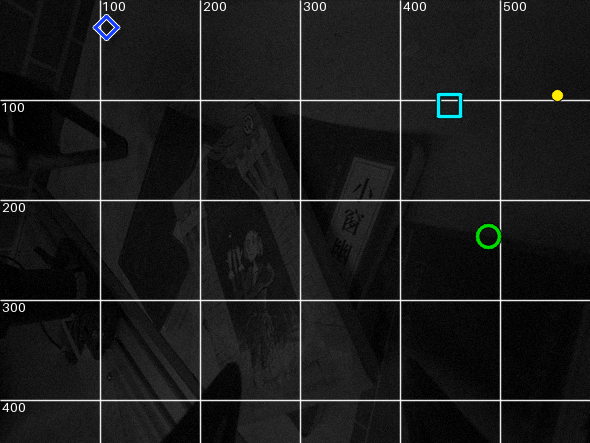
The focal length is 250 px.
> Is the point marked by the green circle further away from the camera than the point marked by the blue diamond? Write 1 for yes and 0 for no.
0
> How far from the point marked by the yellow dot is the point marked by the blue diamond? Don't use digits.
fifty-six centimetres
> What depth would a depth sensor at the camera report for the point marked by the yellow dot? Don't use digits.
twelve centimetres
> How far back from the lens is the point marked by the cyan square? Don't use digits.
fifteen centimetres
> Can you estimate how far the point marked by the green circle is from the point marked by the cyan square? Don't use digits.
eight centimetres
